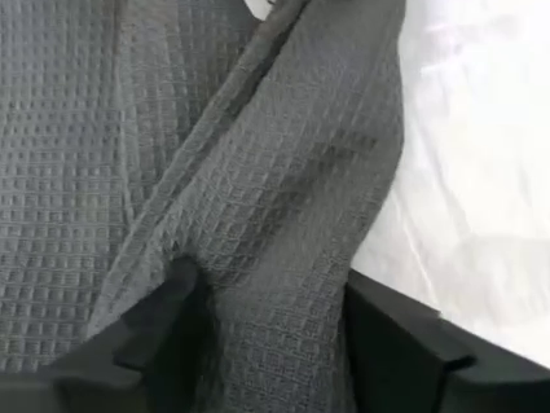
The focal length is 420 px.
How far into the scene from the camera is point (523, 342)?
0.107 metres

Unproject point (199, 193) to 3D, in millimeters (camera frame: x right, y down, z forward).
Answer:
(-20, -3, 111)

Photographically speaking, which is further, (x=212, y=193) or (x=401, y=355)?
(x=212, y=193)

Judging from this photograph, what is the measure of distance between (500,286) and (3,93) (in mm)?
157

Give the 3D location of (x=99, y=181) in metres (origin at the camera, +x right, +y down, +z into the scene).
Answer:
(-0.054, -0.008, 0.124)

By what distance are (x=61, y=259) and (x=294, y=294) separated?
0.223 feet

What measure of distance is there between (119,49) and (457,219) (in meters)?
0.113

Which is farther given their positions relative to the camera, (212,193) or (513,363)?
(212,193)

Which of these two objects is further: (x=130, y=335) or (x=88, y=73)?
(x=88, y=73)

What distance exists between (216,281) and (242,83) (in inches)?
2.32

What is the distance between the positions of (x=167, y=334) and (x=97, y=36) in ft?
0.360

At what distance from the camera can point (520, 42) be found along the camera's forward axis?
0.423 feet

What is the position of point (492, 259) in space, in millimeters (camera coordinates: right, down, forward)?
(55, 14, 112)

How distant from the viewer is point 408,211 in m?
0.119

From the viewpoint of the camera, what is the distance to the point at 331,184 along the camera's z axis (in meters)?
0.117

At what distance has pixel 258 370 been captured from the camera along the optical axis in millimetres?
100

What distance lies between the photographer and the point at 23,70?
0.429 feet

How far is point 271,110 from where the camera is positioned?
0.119m

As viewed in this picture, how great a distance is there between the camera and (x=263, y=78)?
5.03 inches

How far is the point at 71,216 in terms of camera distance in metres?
0.120

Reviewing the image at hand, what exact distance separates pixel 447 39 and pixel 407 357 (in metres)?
0.098
